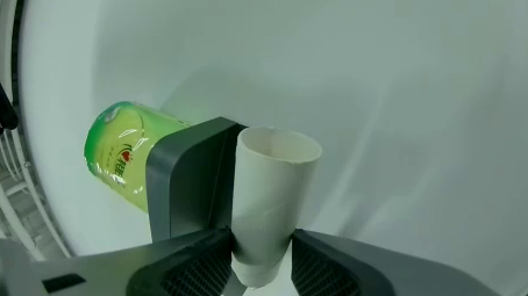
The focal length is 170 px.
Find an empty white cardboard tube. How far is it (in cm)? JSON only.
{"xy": [270, 197], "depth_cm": 7.7}
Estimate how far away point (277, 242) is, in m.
0.092
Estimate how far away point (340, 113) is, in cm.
14.8
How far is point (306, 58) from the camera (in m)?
0.141
